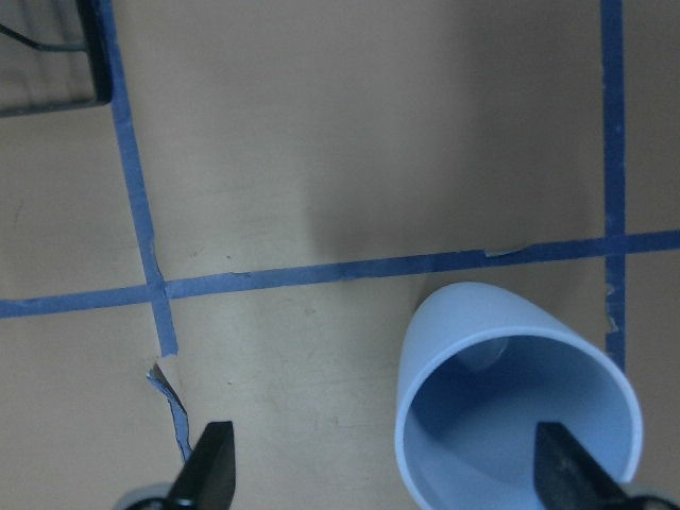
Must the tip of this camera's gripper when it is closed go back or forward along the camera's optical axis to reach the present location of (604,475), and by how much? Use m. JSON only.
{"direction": "back", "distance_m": 0.046}

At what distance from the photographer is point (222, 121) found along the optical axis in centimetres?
25.0

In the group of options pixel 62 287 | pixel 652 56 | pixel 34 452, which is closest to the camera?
pixel 652 56

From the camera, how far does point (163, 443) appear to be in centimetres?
29.1

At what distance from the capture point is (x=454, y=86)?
239mm

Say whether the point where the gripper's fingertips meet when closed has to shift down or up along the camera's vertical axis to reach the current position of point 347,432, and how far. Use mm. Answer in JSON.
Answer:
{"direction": "down", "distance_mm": 43}

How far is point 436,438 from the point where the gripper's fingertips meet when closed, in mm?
66

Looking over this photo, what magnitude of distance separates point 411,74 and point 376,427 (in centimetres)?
19.0

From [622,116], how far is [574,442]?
0.571ft

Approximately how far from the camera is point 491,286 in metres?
0.247

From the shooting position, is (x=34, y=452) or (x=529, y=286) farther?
(x=34, y=452)

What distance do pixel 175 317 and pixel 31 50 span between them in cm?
15.4

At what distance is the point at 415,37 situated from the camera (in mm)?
235

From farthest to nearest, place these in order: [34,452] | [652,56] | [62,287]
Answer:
[34,452] > [62,287] > [652,56]

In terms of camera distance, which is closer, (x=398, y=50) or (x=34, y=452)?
(x=398, y=50)

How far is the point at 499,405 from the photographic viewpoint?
24.0 cm

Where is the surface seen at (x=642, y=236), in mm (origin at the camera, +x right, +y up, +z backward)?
(150, 10, -247)

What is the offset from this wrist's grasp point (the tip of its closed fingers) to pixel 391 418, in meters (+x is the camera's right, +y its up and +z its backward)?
(0.015, -0.033, -0.117)

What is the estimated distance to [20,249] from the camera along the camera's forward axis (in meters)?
0.272

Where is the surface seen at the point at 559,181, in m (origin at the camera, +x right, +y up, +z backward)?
(0.107, 0.038, -0.244)

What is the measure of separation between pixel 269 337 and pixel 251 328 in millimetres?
11

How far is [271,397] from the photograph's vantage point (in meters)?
0.280

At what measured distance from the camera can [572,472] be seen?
0.120m

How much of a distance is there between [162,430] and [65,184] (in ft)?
0.490

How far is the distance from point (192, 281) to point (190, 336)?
0.032m

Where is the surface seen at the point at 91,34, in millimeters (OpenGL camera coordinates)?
(-123, 109, -242)

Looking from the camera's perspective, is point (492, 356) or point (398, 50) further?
point (492, 356)
